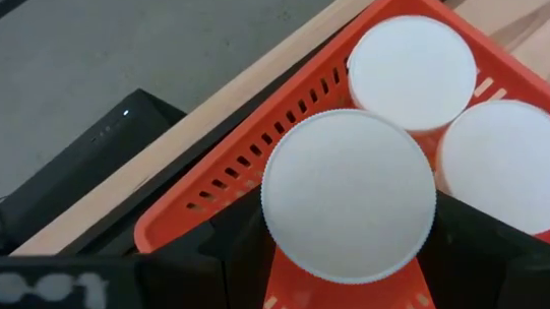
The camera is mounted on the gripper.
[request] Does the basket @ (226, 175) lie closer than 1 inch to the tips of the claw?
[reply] No
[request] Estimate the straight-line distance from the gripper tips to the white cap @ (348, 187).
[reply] About 3 centimeters
